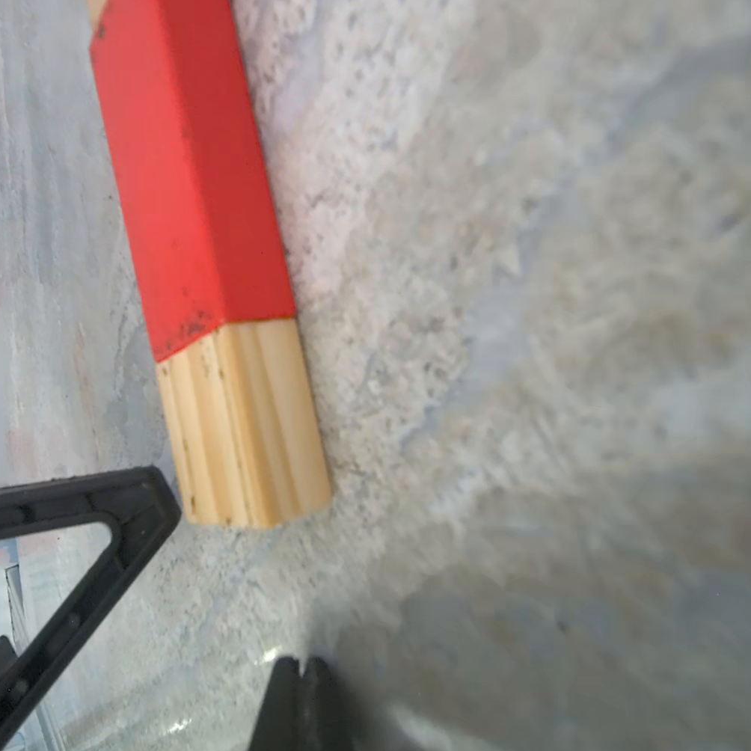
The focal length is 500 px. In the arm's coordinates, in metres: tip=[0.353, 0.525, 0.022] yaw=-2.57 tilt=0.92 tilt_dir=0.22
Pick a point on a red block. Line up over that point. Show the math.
Red block: at (191, 160)
Going straight down, the gripper lands at: (318, 680)
Gap right in the image ≈ -0.009 m
Gap up in the image ≈ 0.086 m
Image right, in the arm's axes = (cos(yaw), sin(yaw)) = (cos(-2.57), sin(-2.57)) = (-0.841, -0.541)
Image up, in the arm's axes = (-sin(yaw), cos(yaw)) = (0.541, -0.841)
Move = gap right · image right + gap up · image up = -0.009 · (-0.841, -0.541) + 0.086 · (0.541, -0.841) = (0.054, -0.067) m
Goal = tip + move = (0.353, 0.525) + (0.054, -0.067) = (0.407, 0.458) m
Distance to move = √(0.054² + (-0.067)²) = 0.086 m
Lined up to begin with (within 0.02 m)? 0.086 ≥ 0.02, so no
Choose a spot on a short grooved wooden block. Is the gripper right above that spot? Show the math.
Short grooved wooden block: at (244, 425)
Going straight down, the gripper lands at: (318, 680)
Gap right in the image ≈ 0.002 m
Gap up in the image ≈ 0.049 m
Image right, in the arm's axes = (cos(yaw), sin(yaw)) = (cos(-2.57), sin(-2.57)) = (-0.841, -0.541)
Image up, in the arm's axes = (-sin(yaw), cos(yaw)) = (0.541, -0.841)
Move = gap right · image right + gap up · image up = 0.002 · (-0.841, -0.541) + 0.049 · (0.541, -0.841) = (0.025, -0.042) m
Goal = tip + move = (0.353, 0.525) + (0.025, -0.042) = (0.378, 0.483) m
Distance to move = √(0.025² + (-0.042)²) = 0.049 m
Lined up (within 0.02 m)? 0.049 ≥ 0.02, so no
